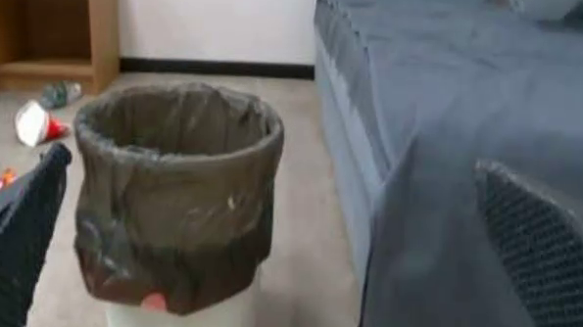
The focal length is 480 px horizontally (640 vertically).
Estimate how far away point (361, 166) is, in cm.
64.7
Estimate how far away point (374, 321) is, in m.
0.488
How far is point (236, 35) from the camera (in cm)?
186.4
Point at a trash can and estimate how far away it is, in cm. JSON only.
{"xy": [174, 215], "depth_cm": 49.0}
